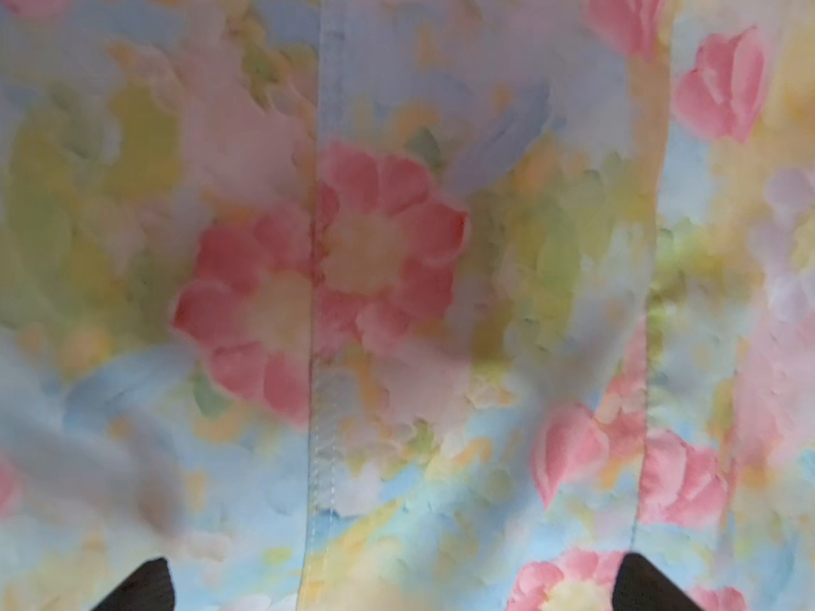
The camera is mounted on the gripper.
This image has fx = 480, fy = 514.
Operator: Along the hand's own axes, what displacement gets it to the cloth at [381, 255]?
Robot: 0.1 in left / 1.8 in up / 1.9 in forward
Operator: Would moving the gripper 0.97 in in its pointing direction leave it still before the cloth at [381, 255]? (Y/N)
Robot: Y
